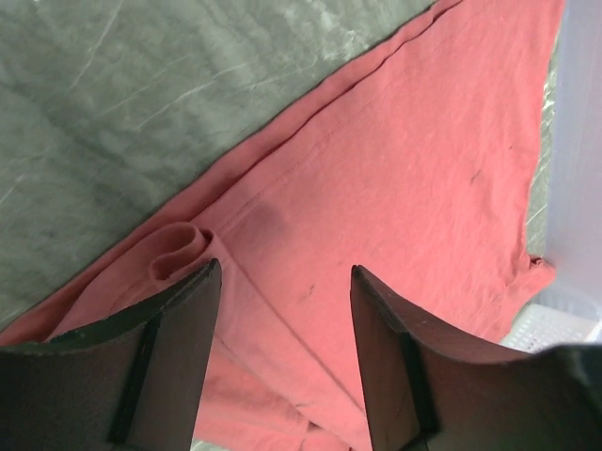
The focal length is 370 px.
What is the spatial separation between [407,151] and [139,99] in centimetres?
16.3

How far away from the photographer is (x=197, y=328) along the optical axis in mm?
115

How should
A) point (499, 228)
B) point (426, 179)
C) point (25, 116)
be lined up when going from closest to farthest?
point (25, 116), point (426, 179), point (499, 228)

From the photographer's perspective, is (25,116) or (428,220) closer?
(25,116)

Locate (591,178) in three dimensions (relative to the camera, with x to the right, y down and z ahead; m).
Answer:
(0.308, -0.053, 0.384)

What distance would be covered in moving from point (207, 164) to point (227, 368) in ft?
0.429

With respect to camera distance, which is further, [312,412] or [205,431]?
[312,412]

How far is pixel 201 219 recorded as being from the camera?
6.45 inches

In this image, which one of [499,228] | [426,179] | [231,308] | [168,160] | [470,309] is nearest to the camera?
[168,160]

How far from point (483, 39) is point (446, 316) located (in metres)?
0.302

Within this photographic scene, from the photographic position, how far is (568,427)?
0.112 ft

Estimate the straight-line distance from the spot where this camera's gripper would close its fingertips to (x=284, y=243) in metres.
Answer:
0.055

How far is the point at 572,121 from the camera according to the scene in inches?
13.65

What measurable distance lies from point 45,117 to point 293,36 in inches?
3.80

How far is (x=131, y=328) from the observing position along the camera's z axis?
0.080 m

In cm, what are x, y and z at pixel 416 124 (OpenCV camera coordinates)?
(7.2, -6.4, 22.5)

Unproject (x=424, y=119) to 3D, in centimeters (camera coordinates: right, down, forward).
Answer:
(7.8, -6.7, 22.9)

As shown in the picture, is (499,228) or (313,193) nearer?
(313,193)

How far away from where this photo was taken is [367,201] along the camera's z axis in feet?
0.758

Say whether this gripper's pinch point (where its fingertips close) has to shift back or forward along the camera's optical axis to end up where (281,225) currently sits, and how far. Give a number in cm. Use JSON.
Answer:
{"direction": "forward", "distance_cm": 4.6}

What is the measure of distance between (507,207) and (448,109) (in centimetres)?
18.9

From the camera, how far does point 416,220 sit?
27.9 centimetres

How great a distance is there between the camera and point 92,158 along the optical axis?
12.7 cm

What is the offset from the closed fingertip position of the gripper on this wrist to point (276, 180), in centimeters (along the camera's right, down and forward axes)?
(-0.5, -4.0, 2.9)

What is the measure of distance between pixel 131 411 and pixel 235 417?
19.9cm

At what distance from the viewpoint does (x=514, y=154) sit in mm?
328

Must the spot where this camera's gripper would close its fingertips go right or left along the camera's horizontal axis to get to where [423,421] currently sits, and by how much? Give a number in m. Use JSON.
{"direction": "right", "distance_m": 0.028}
